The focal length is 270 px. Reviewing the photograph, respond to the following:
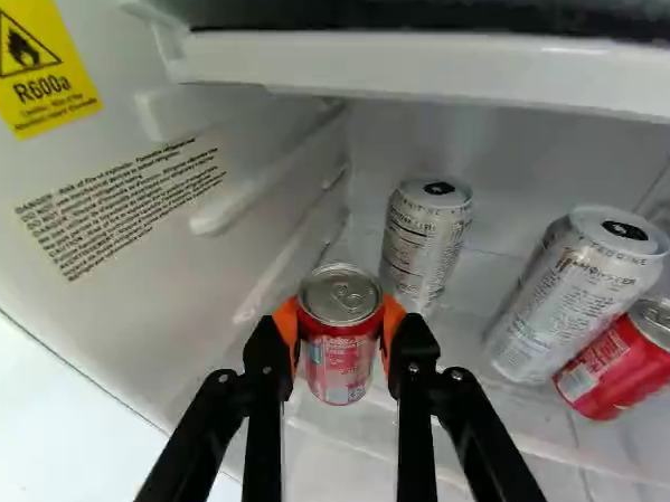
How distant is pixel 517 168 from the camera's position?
329mm

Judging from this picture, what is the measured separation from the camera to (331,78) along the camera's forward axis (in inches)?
3.90

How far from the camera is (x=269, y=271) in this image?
0.239 meters

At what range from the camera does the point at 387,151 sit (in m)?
0.369

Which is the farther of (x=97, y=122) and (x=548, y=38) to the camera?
(x=97, y=122)

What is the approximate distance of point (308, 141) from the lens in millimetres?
261

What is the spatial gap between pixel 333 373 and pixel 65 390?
0.131 meters

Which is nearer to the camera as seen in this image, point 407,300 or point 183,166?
point 183,166

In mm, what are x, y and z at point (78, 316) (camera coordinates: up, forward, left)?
(-26, 103, 100)

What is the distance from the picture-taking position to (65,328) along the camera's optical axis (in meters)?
0.100

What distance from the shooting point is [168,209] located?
13.2 centimetres

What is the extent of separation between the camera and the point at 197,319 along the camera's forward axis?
0.545 feet

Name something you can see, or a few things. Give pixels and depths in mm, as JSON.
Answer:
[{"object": "red can", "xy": [341, 357], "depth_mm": 142}, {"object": "silver-white can", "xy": [422, 243], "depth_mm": 197}]

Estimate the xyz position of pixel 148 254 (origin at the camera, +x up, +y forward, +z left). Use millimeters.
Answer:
(-2, 127, 88)

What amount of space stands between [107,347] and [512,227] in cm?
44.2

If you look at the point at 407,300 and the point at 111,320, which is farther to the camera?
the point at 407,300

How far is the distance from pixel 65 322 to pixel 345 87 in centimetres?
13.7

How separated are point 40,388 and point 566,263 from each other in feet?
0.951
